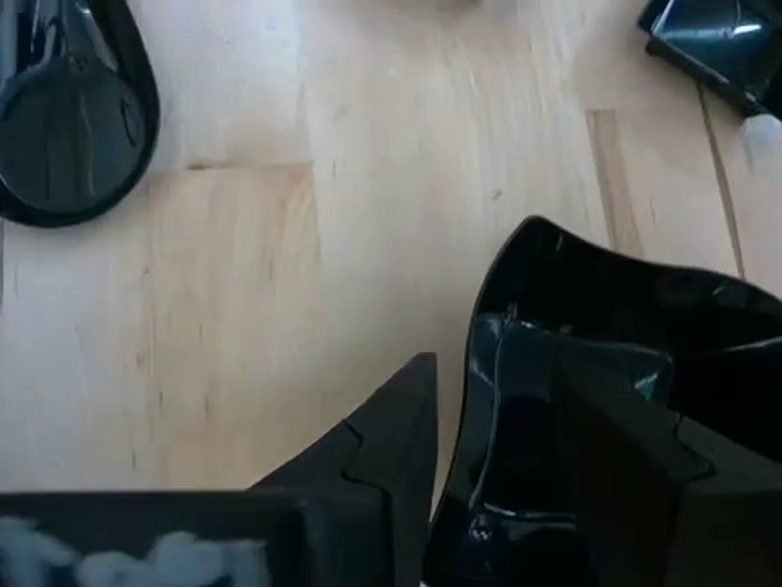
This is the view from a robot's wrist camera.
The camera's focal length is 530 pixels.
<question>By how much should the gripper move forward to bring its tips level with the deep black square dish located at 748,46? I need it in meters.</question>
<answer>0.099 meters</answer>
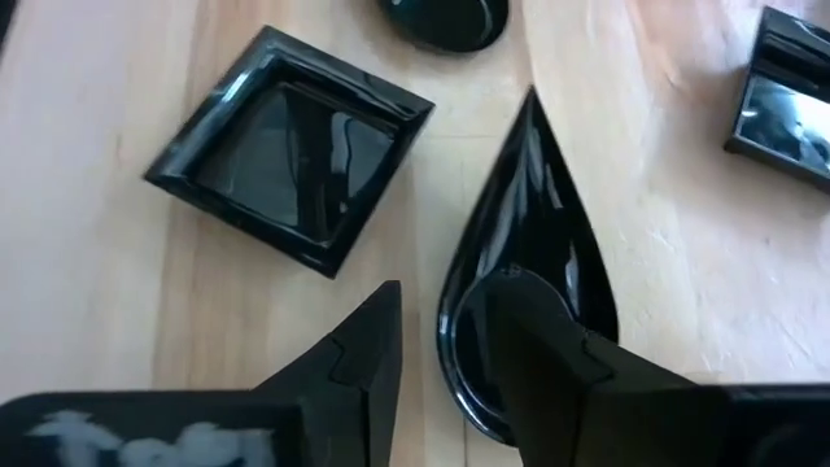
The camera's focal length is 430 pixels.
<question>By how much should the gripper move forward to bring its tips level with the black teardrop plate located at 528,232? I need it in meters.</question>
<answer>0.014 meters</answer>
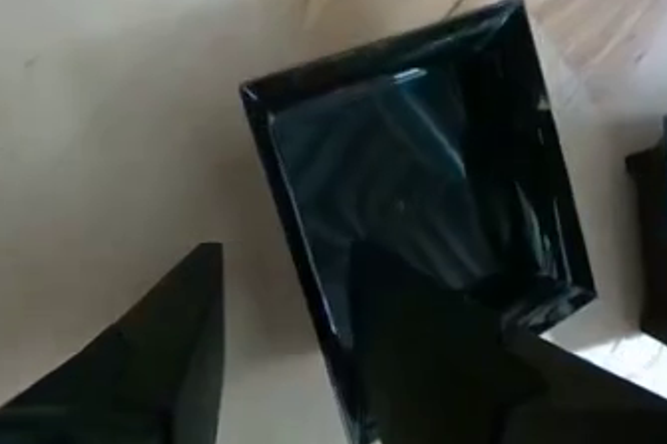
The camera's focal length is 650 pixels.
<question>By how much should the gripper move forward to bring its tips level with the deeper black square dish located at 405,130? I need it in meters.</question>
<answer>0.023 meters</answer>
